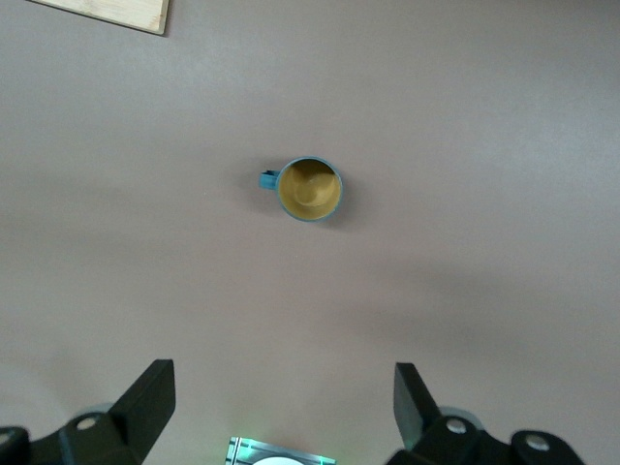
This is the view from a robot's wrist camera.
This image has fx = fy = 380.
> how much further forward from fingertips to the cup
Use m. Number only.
0.407
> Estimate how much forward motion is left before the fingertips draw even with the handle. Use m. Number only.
0.325
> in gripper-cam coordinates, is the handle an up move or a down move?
up
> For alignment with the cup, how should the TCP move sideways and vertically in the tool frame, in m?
0.006 to the right, 0.084 up
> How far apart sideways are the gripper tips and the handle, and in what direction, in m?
0.043 to the left
